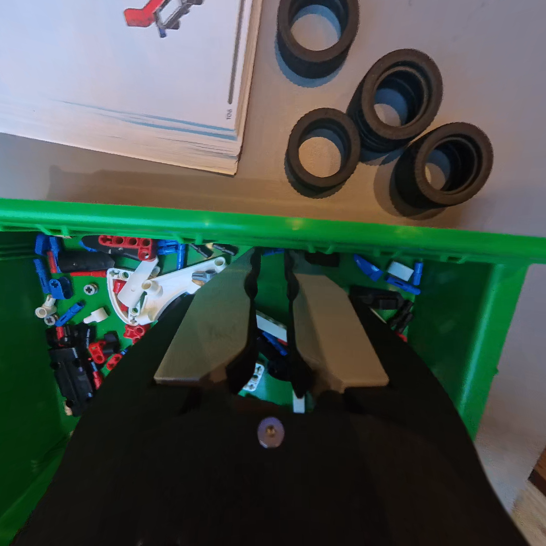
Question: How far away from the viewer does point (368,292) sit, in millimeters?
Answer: Approximately 155mm.

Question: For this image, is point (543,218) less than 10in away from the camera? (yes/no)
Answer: yes

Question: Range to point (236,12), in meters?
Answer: I'd say 0.117m.

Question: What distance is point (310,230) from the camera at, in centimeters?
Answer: Roughly 6.5cm from the viewpoint.

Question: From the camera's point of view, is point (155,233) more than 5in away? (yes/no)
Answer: no

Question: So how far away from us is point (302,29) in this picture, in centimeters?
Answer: About 13.0cm.

